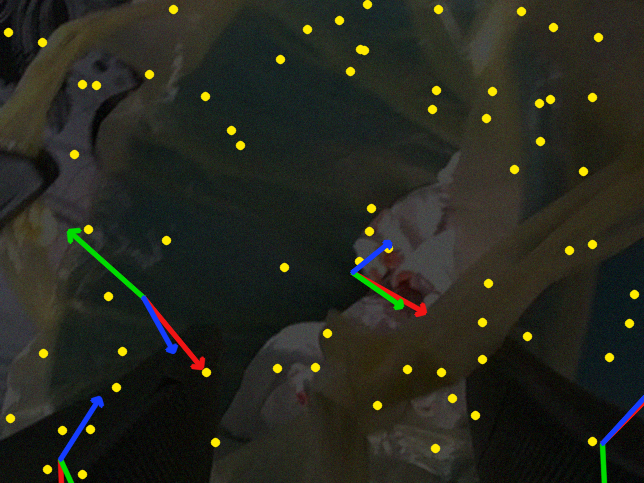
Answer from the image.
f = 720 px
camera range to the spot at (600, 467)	7.4 centimetres
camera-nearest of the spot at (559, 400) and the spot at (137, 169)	the spot at (559, 400)
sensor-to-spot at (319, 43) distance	27.7 centimetres
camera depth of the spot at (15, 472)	7.4 centimetres
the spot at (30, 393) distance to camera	30.6 centimetres
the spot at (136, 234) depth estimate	31.7 centimetres
